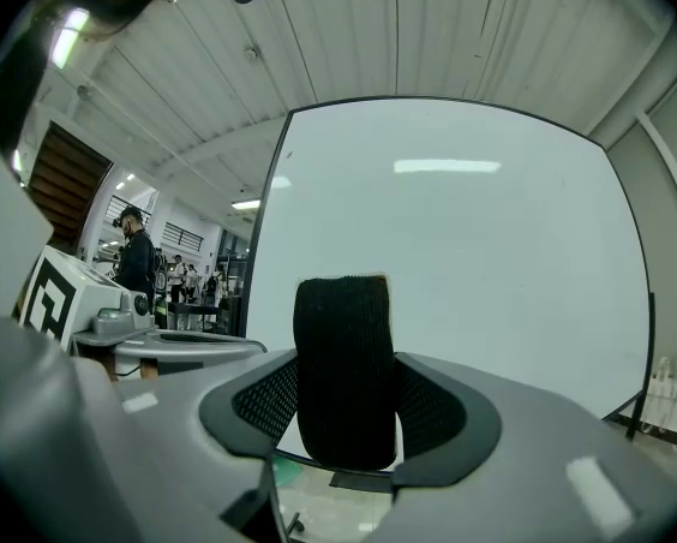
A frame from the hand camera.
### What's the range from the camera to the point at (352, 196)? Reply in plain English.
The point at (352, 196) has a depth from the camera of 32.5 cm.

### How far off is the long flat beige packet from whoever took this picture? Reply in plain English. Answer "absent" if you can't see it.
absent

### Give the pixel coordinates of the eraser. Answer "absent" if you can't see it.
(346, 370)

